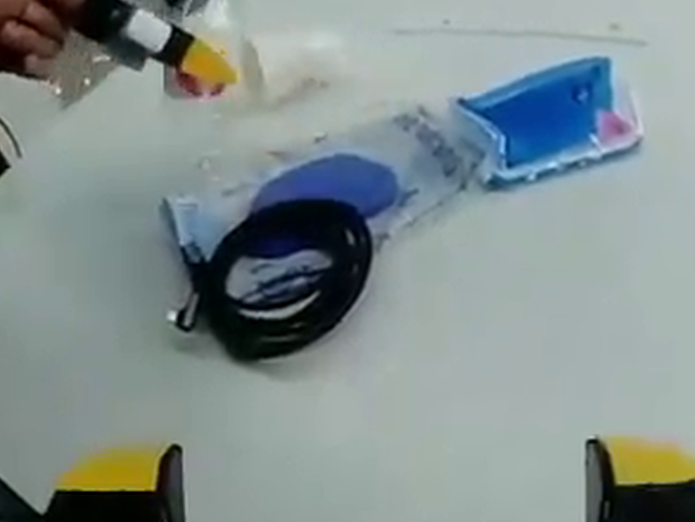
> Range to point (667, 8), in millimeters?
476 millimeters, roughly.
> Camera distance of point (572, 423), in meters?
It's 0.205 meters away.
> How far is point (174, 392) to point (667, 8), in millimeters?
Estimated: 666 millimeters.
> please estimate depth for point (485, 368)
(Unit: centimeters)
Roughly 23.7 centimeters.
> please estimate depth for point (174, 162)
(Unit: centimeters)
About 44.4 centimeters from the camera.
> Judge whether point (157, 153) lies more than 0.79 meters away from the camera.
no
